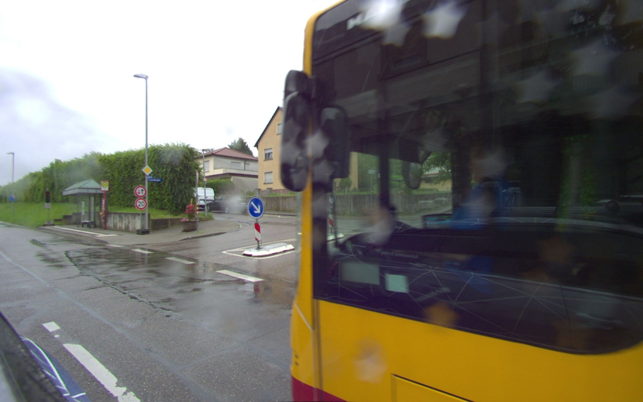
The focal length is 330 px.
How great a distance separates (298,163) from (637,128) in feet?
115

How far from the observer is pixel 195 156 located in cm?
2134

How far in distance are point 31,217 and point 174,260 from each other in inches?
999

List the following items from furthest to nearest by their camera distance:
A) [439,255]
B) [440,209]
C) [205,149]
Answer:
1. [440,209]
2. [205,149]
3. [439,255]

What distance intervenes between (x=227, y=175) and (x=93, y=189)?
73.0 ft

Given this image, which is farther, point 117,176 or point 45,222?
point 45,222

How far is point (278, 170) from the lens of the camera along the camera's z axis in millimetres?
38206

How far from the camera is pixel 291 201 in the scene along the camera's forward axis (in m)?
25.6

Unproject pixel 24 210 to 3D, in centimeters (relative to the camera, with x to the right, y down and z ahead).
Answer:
(-3725, 131, 4269)

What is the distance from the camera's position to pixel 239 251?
10.2 metres

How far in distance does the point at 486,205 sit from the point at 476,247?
18160 millimetres

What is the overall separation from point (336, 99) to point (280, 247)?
8.76 metres

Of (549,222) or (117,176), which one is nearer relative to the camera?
(549,222)

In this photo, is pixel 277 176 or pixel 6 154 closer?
pixel 277 176

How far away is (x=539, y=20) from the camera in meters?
1.17

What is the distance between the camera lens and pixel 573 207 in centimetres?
133

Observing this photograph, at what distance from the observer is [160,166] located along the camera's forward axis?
19986 mm

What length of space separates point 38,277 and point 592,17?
9.24 meters

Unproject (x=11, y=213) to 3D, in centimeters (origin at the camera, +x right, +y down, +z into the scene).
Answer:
(-4213, 186, 4613)

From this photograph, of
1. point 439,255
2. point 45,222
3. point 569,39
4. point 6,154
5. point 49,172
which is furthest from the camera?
point 6,154

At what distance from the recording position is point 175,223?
746 inches

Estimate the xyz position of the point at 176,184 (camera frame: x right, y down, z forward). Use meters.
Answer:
(-8.14, -0.90, 19.38)

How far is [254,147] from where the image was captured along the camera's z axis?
41.0 m
